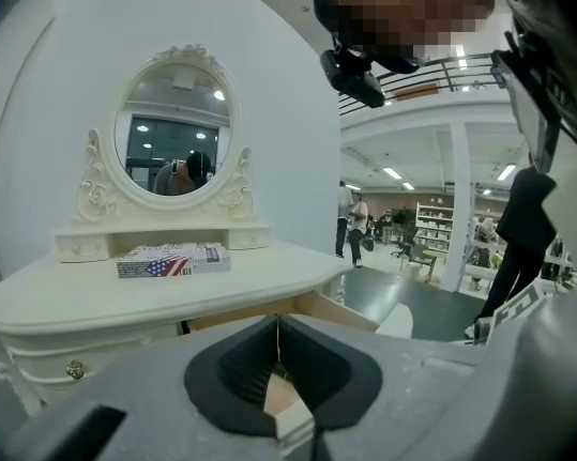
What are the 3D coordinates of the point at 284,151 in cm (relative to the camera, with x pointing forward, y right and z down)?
(79.8, -1.9, -41.5)

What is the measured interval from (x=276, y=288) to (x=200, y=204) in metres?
0.451

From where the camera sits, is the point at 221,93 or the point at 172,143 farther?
the point at 221,93

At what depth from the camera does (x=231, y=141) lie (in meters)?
0.604

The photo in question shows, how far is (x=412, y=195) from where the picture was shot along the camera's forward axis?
15.497ft

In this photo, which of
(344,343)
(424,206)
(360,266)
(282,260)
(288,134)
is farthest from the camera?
(424,206)

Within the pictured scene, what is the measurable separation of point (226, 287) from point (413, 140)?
4.030 metres

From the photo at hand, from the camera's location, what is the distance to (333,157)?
1.086m

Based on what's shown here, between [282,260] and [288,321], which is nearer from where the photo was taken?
[288,321]

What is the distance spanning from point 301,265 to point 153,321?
354mm

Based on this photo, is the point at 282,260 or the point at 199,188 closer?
the point at 282,260

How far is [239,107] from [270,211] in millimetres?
498

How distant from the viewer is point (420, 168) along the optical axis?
3.950m

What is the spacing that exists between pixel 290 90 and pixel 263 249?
36.09 inches

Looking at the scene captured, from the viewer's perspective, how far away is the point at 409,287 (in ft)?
6.965

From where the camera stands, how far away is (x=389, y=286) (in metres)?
2.177

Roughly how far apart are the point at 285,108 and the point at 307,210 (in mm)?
591

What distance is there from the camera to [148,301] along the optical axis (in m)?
0.188

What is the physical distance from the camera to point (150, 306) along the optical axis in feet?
0.582

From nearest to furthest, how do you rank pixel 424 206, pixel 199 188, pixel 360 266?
pixel 199 188 < pixel 360 266 < pixel 424 206

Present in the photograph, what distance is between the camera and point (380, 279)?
241.8 cm

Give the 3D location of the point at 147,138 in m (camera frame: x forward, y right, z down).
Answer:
(0.428, -0.516, -0.350)

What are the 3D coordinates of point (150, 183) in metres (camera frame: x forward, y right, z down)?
(0.458, -0.496, -0.177)
